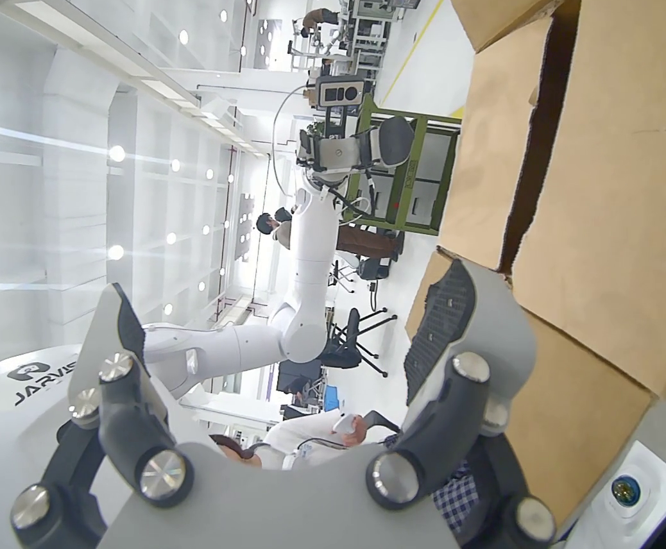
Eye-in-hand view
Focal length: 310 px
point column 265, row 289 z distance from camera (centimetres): 651.0
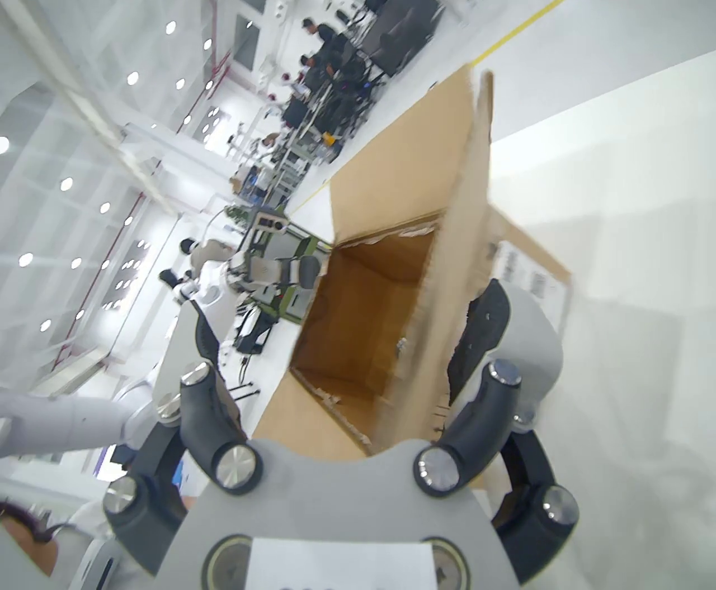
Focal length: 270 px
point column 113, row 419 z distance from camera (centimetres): 44.0
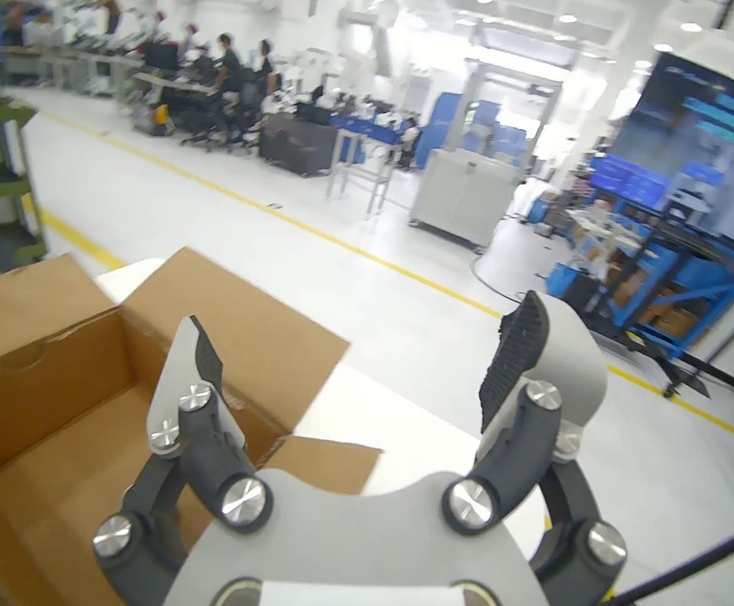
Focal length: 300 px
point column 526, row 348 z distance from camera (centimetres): 8.8
